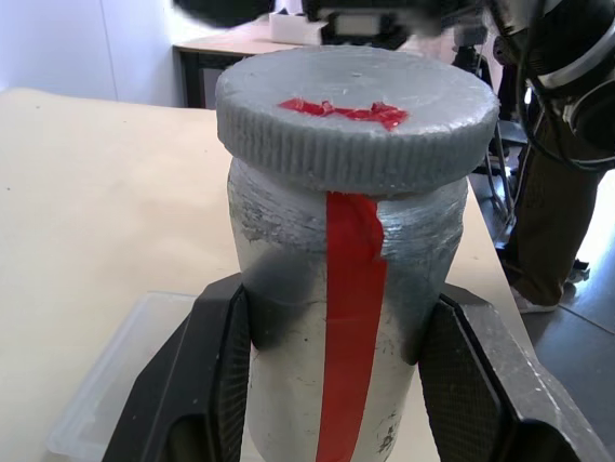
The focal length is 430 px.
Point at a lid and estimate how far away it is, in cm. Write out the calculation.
Position in the image: (357, 114)
Endpoints: (218, 115), (493, 125)
Apparent size = √((493 − 218)² + (125 − 115)²) = 275 px
Physical size ≈ 4.3 cm
Distance = focal length × physical size ÷ apparent size = 430 × 4.3 ÷ 275 = 6.7 cm
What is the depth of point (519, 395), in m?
0.06
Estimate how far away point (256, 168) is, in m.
0.07
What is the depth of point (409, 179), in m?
0.06
